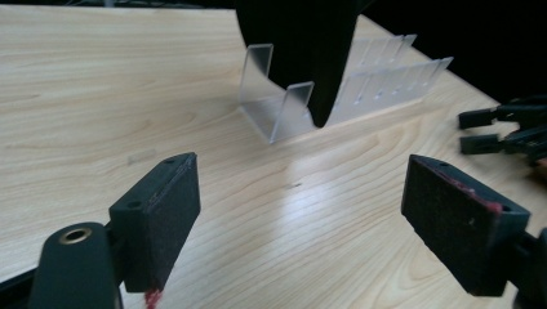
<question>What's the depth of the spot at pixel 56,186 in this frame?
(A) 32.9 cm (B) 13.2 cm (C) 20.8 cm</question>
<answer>C</answer>
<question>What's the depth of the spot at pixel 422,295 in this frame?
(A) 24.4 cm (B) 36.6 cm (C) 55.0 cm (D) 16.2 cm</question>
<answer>A</answer>
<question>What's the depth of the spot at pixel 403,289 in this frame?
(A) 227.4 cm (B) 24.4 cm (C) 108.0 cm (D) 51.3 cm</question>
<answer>B</answer>
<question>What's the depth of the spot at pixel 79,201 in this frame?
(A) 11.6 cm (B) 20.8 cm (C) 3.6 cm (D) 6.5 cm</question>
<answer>B</answer>
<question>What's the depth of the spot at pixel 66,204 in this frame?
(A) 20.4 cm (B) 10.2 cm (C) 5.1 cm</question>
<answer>A</answer>
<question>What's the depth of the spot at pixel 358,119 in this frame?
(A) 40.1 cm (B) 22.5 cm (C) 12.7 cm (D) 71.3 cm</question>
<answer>A</answer>
